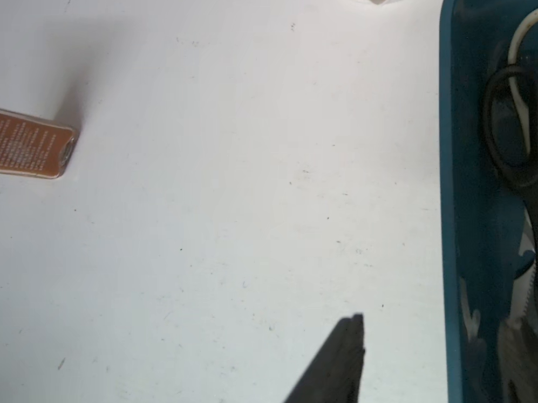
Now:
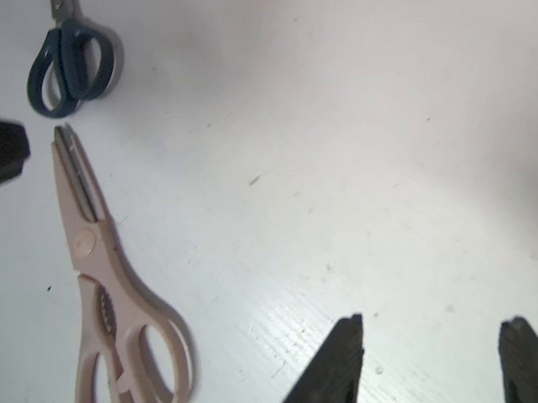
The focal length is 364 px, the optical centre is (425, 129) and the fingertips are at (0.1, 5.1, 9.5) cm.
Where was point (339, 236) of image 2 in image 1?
[133, 380]
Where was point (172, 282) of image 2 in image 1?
out of view
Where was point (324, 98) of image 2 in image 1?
[105, 266]
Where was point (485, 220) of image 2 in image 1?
[233, 313]
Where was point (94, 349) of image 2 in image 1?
out of view
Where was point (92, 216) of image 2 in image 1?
out of view
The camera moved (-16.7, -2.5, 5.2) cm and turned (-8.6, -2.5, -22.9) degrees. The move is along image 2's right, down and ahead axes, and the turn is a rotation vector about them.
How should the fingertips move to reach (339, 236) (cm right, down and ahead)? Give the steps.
Match in image 1: (133, 380)
Lens distortion: small
Without the rotation = (133, 380) rotated by (8.6, 2.5, 22.9) degrees = (118, 187)
Parallax in x = 118 - 339 = -221 px
Pixels from centre = 118 - 425 = -307 px
Depth = (focal length × move right - pixels from centre × move ahead) / parallax = (364 × (-16.7) - (-307) × 5.2) / (-221) = (-6078.8 - (-1596.4)) / (-221) = -4482.4 / (-221) = 20.3 cm
Right of the camera ≈ -4.8 cm
Down from the camera ≈ 5.6 cm
From the fingertips = (right, down, depth) - fingertips = (-4.8, 5.6, 20.3) - (0.1, 5.1, 9.5) = (-4.9, 0.5, 10.8) cm
Between the fingers? no
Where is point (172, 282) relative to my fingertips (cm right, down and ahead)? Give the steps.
Match in image 1: out of view, so can't triangulate
Depth ≈ 21.8 cm
Right of the camera ≈ -15.2 cm
Down from the camera ≈ 8.6 cm
From the fingertips = (right, down, depth) - fingertips = (-15.2, 8.6, 21.8) - (0.1, 5.1, 9.5) = (-15.3, 3.5, 12.3) cm
Between the fingers? no
